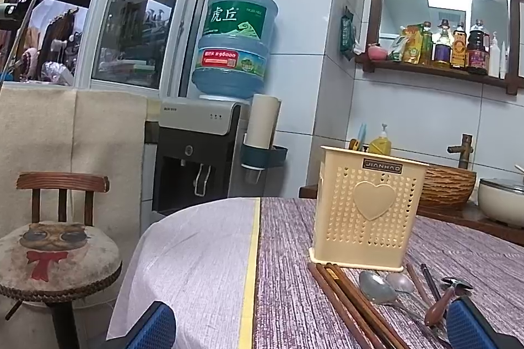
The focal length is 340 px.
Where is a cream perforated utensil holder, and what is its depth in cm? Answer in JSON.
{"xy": [369, 195], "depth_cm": 42.9}
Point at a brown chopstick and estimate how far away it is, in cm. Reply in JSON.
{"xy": [320, 279], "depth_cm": 38.9}
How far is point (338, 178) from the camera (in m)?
0.422
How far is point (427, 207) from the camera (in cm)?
104.6
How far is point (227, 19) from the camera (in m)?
0.969
